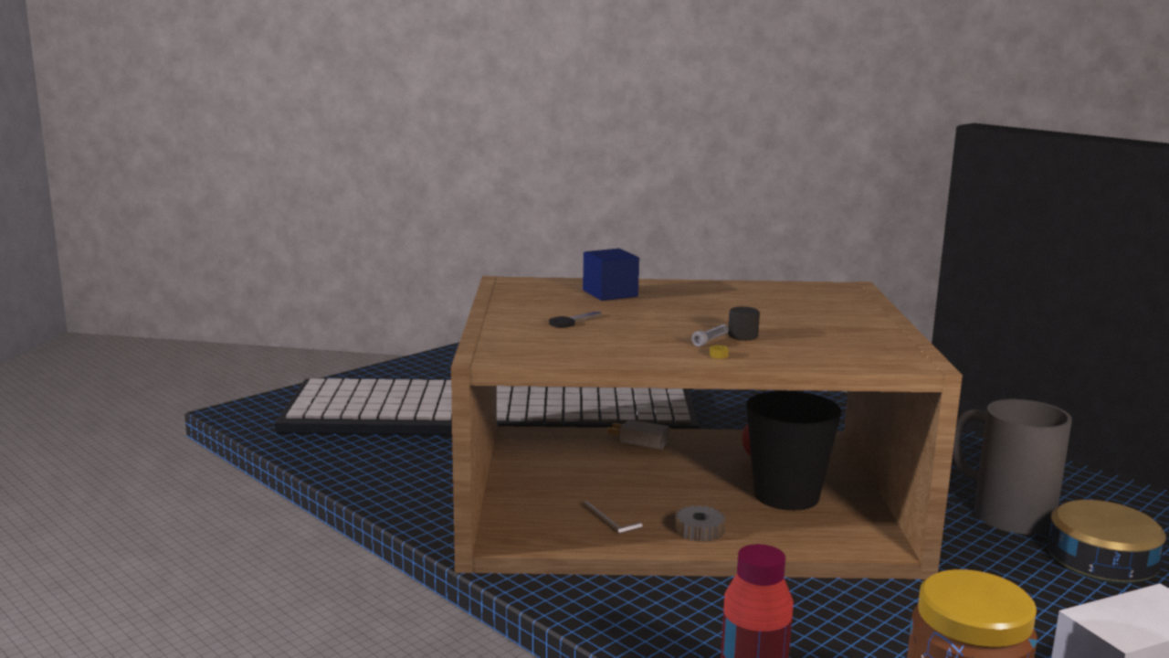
> Is the block at column 610, row 274 nearer to the camera than the bottle at column 757, row 606, or the other way round?
The bottle.
> From where this photo was taken, how far away is the spot at column 371, row 614?
2.306m.
> Which is further into the scene, the spot at column 163, row 355 or the gear at column 700, row 523?
The spot at column 163, row 355.
> The hex key at column 610, row 521 is it farther from camera than the spot at column 345, row 437? True or false?
False.
